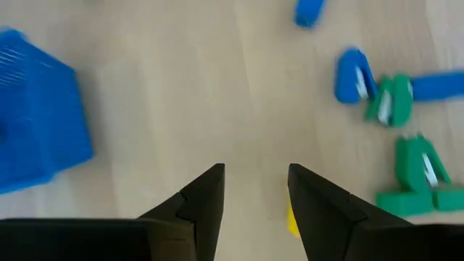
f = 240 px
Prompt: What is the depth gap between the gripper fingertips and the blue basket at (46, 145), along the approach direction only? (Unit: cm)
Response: ~5.3 cm

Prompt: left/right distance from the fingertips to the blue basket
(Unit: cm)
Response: 14.3 cm to the left

